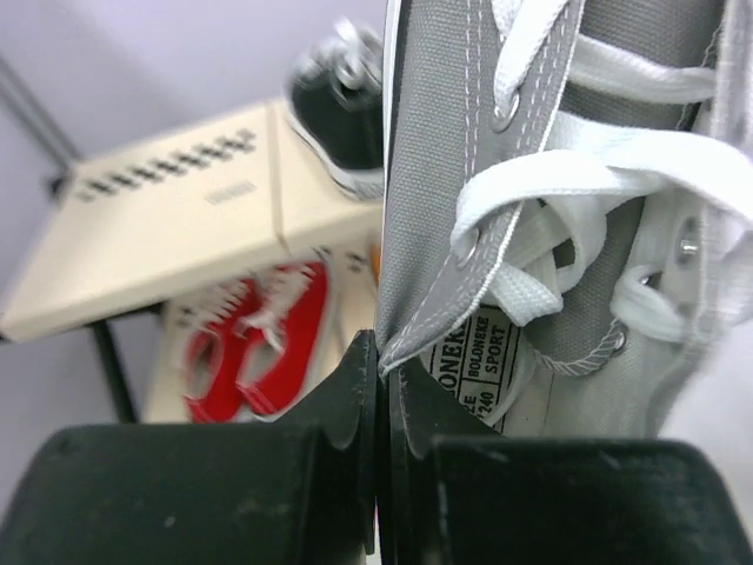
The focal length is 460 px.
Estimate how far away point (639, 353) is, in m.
0.12
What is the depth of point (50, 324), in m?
0.35
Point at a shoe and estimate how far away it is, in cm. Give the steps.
Location: (333, 94)
Opposite edges: (332, 38), (335, 182)
Apparent span = sqrt((335 - 332)**2 + (182 - 38)**2) = 144 px
Actual span ~ 10.9 cm
Depth = focal length * actual span / apparent span = 460 * 10.9 / 144 = 34.8 cm
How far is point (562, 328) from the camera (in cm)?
13.2
